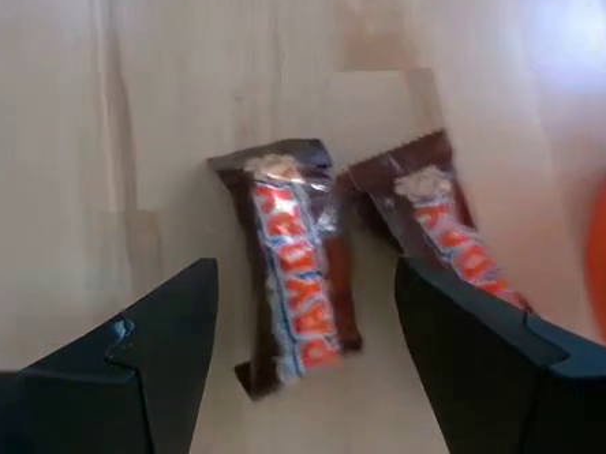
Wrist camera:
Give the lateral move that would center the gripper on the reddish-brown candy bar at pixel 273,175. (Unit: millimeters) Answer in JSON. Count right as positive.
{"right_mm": -12}
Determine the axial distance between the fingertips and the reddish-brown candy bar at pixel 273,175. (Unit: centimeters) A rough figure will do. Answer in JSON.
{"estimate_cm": 3}
